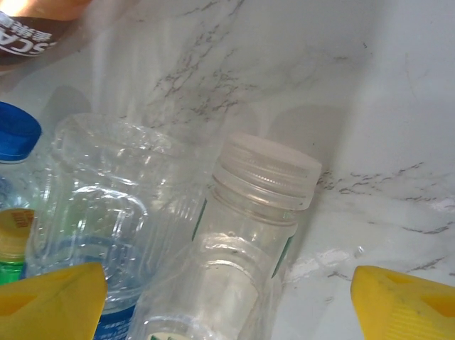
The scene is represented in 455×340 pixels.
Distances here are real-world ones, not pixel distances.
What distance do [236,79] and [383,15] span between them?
6.9cm

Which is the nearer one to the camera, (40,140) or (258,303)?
(258,303)

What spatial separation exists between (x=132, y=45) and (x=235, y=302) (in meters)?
0.15

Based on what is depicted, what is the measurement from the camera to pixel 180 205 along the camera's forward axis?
15.8 centimetres

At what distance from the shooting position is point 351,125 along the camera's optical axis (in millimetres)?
127

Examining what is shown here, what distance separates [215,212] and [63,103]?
11.9cm

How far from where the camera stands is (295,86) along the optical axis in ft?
0.43

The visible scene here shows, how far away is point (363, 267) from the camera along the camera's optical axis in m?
0.09

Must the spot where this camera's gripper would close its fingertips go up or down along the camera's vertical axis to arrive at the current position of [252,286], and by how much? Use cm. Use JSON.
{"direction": "down", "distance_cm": 2.0}

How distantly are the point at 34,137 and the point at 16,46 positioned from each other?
0.05 meters

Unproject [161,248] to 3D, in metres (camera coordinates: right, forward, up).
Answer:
(-0.038, 0.160, -0.044)

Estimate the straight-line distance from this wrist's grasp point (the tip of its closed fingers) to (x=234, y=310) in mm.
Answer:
51

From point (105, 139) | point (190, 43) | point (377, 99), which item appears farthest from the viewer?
point (105, 139)

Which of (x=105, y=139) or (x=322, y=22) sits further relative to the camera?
(x=105, y=139)

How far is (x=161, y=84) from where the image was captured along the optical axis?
15.3cm

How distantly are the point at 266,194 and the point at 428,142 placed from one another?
74 millimetres

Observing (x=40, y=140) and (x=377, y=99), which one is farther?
(x=40, y=140)

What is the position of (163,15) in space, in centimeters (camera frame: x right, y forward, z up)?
(-3.4, 14.7, 8.3)

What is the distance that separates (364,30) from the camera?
0.12 meters

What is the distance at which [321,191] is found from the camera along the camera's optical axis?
0.14m

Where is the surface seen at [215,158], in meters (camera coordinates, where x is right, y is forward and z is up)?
(-0.007, 0.149, 0.007)

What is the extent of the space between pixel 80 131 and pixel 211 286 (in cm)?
12.0

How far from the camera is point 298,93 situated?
133 millimetres

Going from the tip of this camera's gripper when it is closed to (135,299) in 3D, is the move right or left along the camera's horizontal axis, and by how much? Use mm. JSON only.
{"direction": "left", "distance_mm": 49}

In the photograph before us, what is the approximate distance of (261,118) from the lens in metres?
0.14

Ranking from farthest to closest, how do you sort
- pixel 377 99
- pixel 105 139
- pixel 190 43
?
pixel 105 139, pixel 190 43, pixel 377 99

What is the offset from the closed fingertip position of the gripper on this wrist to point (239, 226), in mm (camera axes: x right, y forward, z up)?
(5, 48, 8)
